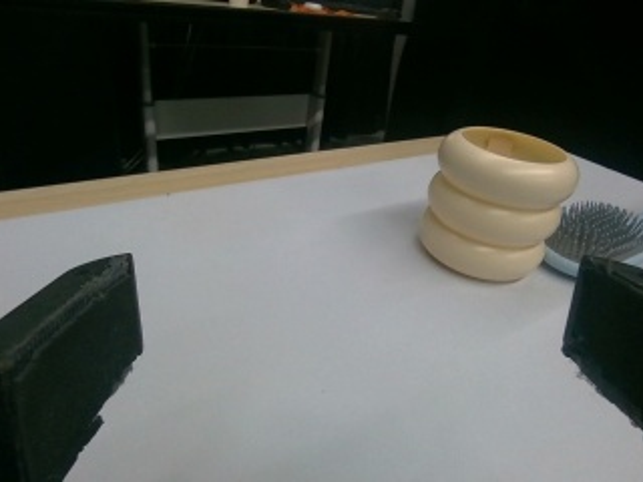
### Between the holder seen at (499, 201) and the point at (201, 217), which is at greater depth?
The point at (201, 217)

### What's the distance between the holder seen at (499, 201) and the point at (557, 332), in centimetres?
~10.1 centimetres

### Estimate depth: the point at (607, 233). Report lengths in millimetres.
~380 millimetres

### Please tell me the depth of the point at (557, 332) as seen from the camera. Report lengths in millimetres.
~310 millimetres

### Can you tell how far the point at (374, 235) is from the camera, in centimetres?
~38.7 centimetres

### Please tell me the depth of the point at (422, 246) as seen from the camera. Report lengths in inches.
~15.1 inches

